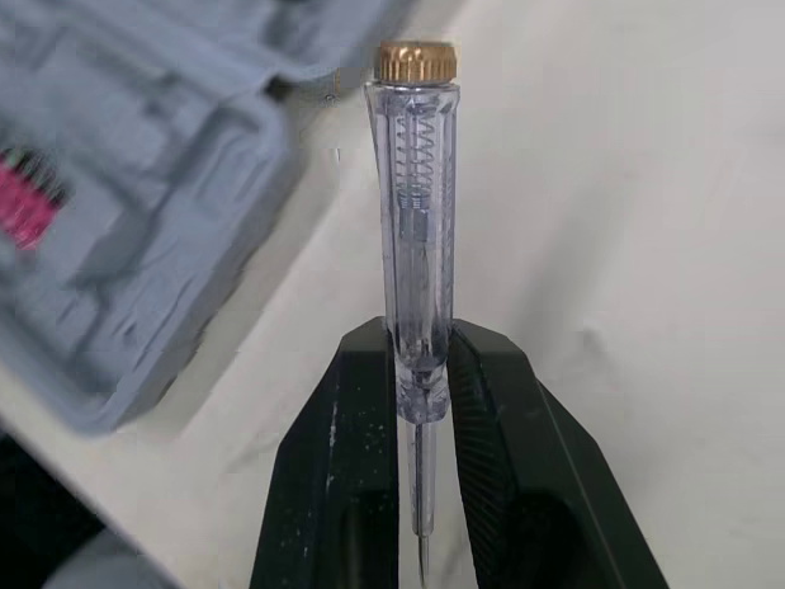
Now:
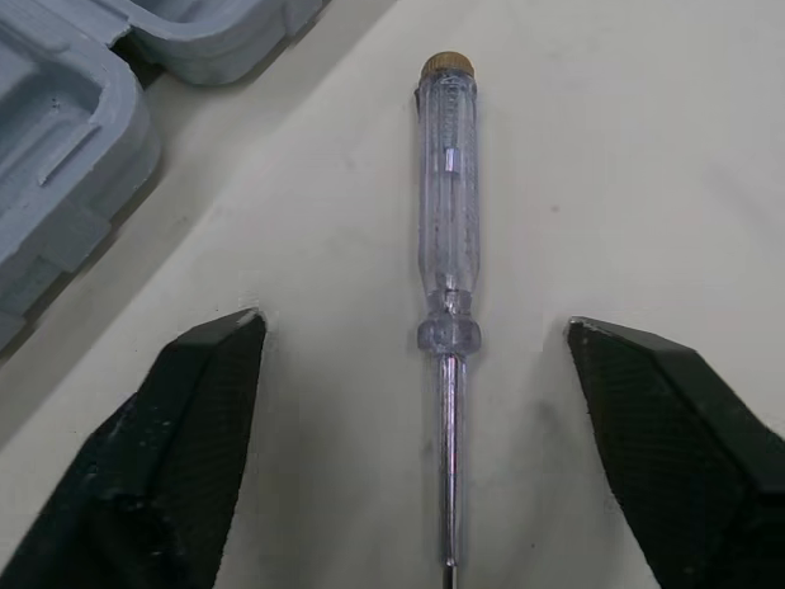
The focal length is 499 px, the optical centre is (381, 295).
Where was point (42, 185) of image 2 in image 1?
[236, 200]
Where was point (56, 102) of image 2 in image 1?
[230, 126]
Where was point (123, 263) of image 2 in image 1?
[285, 239]
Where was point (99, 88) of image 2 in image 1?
[258, 126]
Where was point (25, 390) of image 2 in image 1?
[239, 322]
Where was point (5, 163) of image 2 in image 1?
[206, 174]
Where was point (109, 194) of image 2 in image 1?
[273, 198]
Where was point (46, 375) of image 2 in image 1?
[249, 313]
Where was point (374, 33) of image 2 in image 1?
[454, 34]
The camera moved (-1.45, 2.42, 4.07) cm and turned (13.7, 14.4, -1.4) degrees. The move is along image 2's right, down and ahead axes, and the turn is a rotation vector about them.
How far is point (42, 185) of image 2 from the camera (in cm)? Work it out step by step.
In image 1: (236, 200)
Lens distortion: small
Corrected for the turn = (236, 200) rotated by (-13.7, -14.4, 1.4) degrees = (91, 312)
Shift in y = 312 − 185 = 127 px
Pixels from centre = 312 − 295 = 17 px
Depth = (focal length × move down − pixels from centre × move ahead) ÷ shift = (499 × 2.42 − 17 × 4.07) ÷ 127 = (1207.58 − 69.19) ÷ 127 = 1138.39 ÷ 127 = 9.0 cm
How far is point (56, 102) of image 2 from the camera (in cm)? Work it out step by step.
In image 1: (230, 126)
Lens distortion: small
Corrected for the turn = (230, 126) rotated by (-13.7, -14.4, 1.4) degrees = (94, 235)
Shift in y = 235 − 102 = 133 px
Pixels from centre = 235 − 295 = -60 px
Depth = (focal length × move down − pixels from centre × move ahead) ÷ shift = (499 × 2.42 − (-60) × 4.07) ÷ 133 = (1207.58 − (-244.2)) ÷ 133 = 1451.78 ÷ 133 = 10.9 cm
